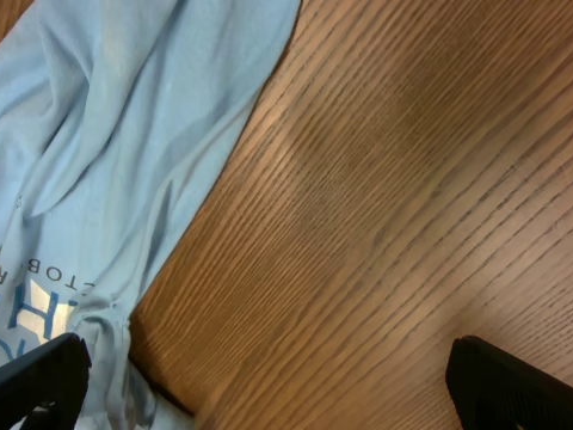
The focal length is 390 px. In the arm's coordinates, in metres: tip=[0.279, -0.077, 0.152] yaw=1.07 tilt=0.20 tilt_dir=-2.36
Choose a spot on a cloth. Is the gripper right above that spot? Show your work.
Cloth: pixel (54, 173)
Going straight down, the gripper lands at: (317, 177)
Offset right in the picture ≈ -0.188 m
Offset up in the picture ≈ -0.008 m
Picture right, in the arm's axes = (cos(yaw), sin(yaw)) = (cos(1.07), sin(1.07)) = (0.480, 0.877)
Picture up, in the arm's axes = (-sin(yaw), cos(yaw)) = (-0.877, 0.480)
Move = offset right × picture right + offset up × picture up = -0.188 × (0.480, 0.877) + (-0.008) × (-0.877, 0.480) = (-0.083, -0.169) m
Goal = tip + move = (0.279, -0.077) + (-0.083, -0.169) = (0.196, -0.246) m
Distance to move = √((-0.083)² + (-0.169)²) = 0.188 m
Lined up (within 0.02 m)? 0.188 ≥ 0.02, so no
